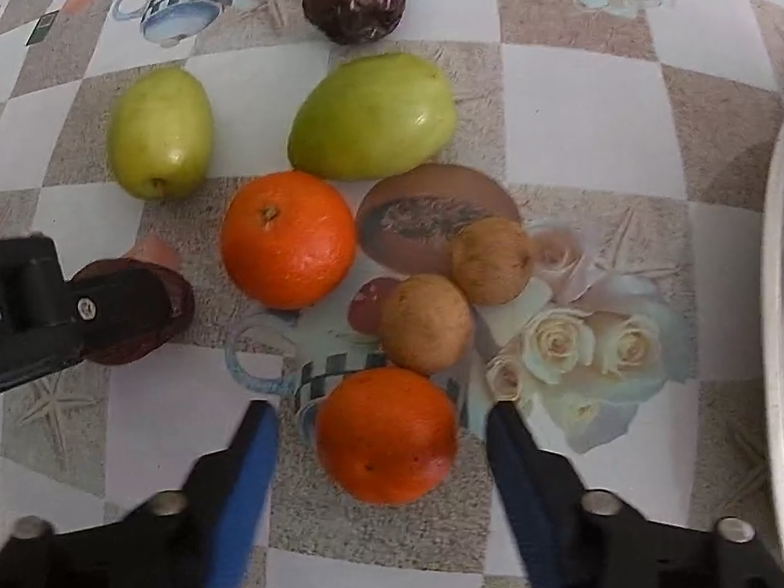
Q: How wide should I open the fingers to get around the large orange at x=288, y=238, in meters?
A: about 0.037 meters
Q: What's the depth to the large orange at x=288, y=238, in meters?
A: about 0.119 meters
